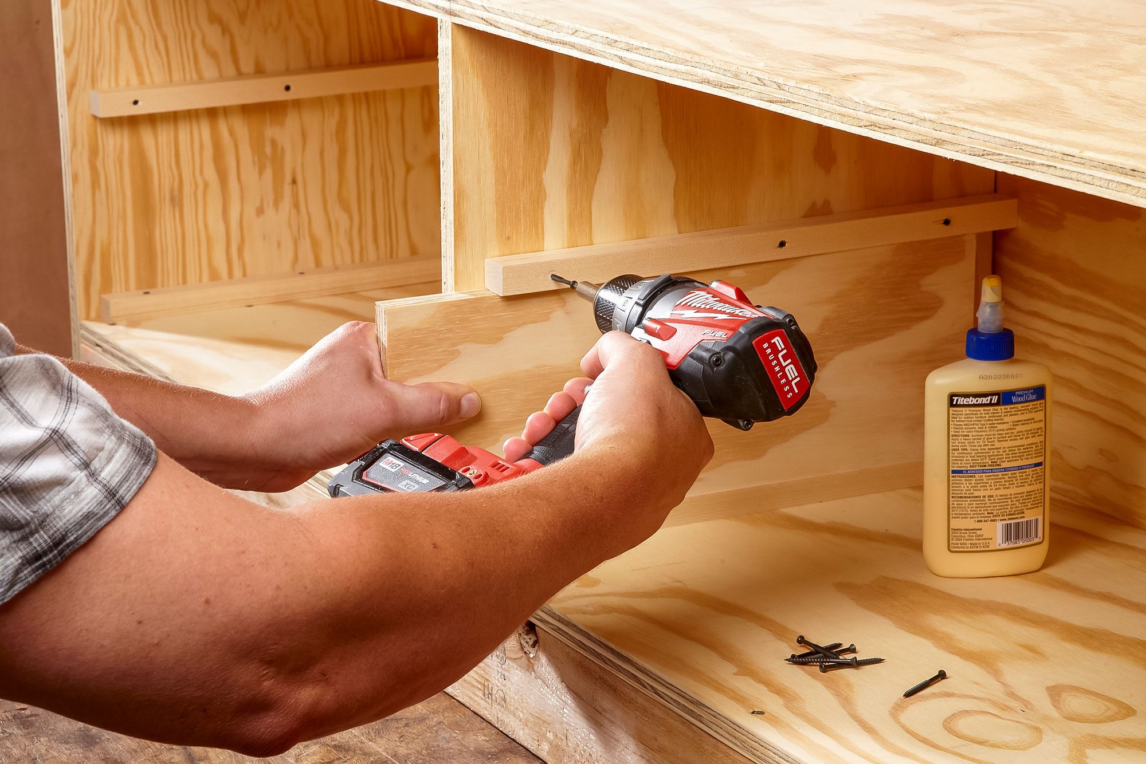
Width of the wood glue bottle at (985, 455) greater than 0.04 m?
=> yes
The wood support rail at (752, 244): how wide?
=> My estimate is 0.03 m.
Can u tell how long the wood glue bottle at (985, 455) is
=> Estimated 0.21 m.
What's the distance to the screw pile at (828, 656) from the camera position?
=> Roughly 1.30 m.
